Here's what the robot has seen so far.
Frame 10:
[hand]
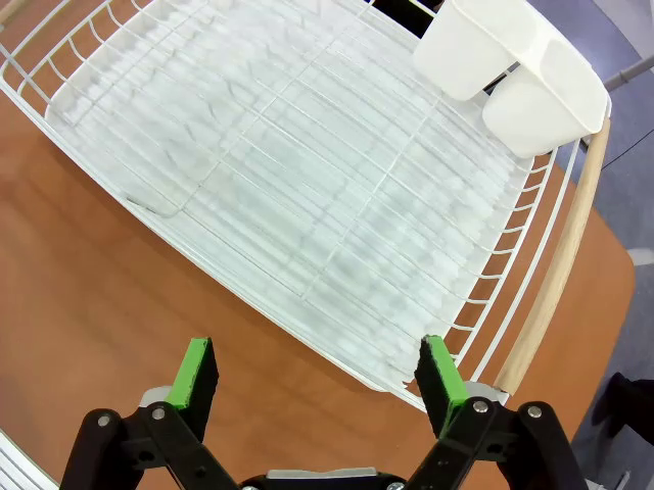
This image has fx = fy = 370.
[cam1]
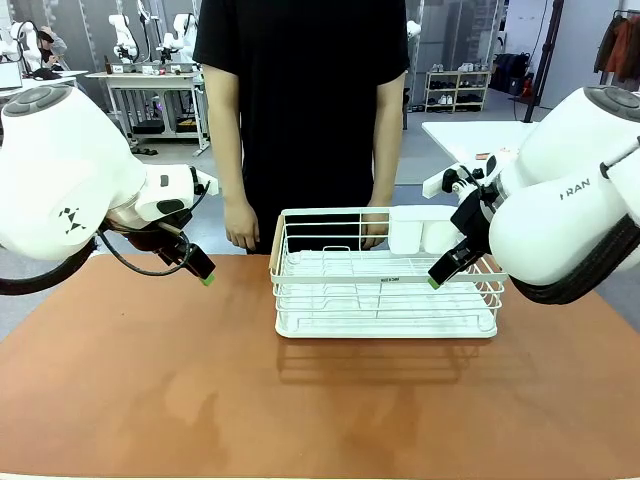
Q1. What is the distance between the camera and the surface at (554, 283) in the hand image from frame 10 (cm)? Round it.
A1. 19 centimetres

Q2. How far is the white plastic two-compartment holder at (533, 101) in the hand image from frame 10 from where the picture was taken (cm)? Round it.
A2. 25 centimetres

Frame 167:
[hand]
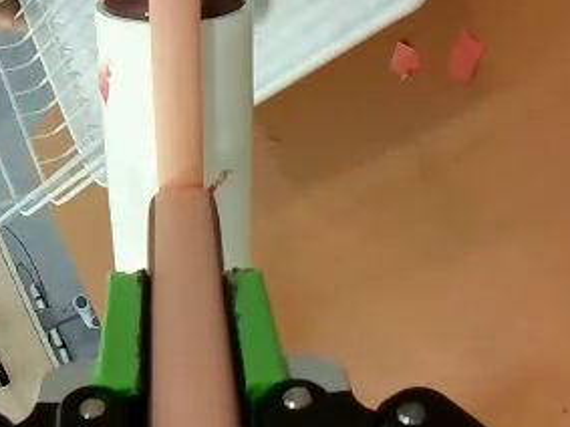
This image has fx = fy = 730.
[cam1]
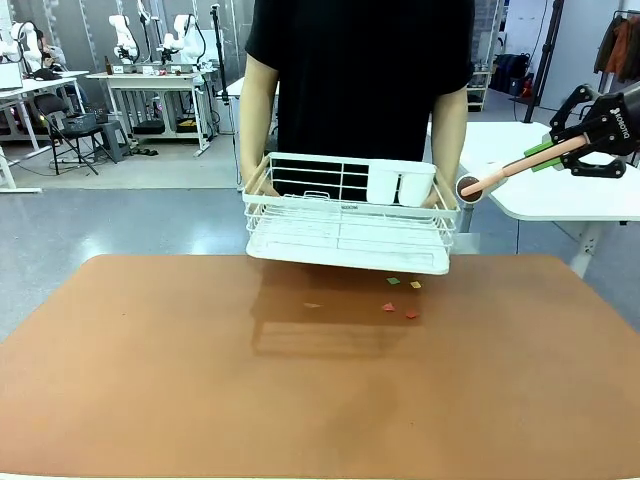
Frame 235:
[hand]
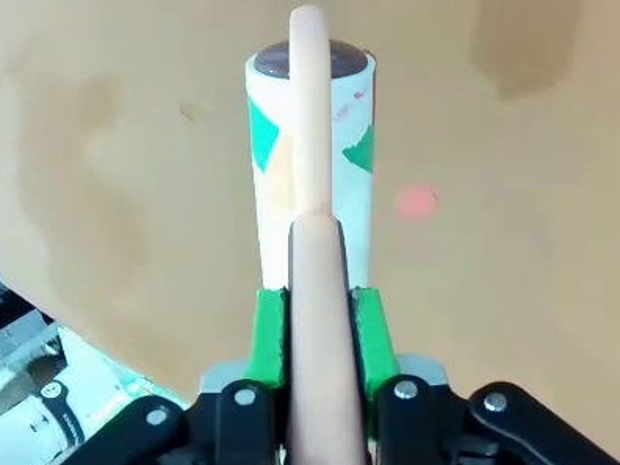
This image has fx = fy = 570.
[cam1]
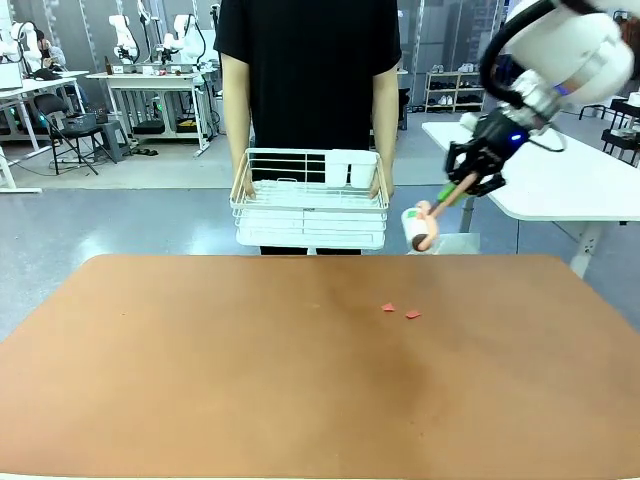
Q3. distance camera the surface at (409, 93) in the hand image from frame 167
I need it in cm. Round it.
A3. 52 centimetres

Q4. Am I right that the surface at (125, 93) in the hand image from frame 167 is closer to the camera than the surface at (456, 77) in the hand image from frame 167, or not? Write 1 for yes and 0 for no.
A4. 1

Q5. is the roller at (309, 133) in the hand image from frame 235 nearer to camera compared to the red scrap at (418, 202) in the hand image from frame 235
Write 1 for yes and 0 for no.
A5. 1

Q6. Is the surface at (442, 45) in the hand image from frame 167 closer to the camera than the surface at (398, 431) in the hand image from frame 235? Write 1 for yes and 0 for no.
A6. 0

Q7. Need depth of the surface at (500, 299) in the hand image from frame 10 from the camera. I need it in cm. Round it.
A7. 34 centimetres

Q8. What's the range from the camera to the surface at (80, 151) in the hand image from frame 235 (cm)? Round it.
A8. 60 centimetres

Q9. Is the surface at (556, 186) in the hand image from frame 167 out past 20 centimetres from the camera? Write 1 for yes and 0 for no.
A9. 1

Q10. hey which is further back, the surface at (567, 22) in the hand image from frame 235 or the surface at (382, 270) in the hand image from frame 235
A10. the surface at (382, 270) in the hand image from frame 235

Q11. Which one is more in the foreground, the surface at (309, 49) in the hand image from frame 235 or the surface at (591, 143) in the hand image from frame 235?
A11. the surface at (309, 49) in the hand image from frame 235

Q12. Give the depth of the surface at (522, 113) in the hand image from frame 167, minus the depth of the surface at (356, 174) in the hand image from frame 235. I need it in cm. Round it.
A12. 27 centimetres

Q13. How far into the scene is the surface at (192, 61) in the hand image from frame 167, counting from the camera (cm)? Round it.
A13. 17 centimetres

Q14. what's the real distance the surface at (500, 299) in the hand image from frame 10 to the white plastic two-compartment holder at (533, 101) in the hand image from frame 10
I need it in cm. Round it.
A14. 19 centimetres

